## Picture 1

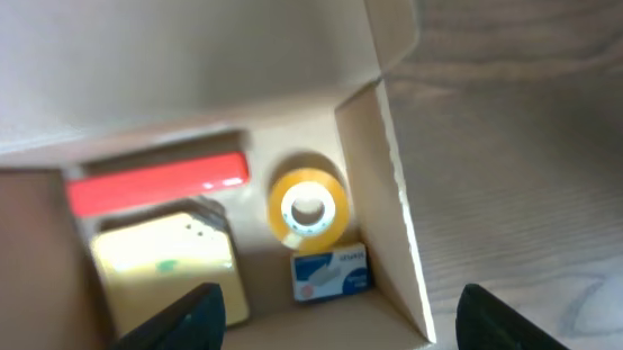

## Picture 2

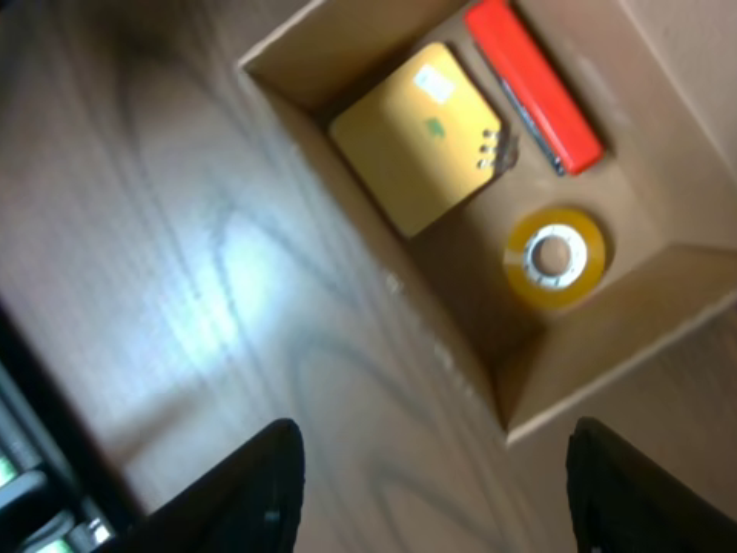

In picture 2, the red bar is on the right.
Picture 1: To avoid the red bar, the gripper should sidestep right.
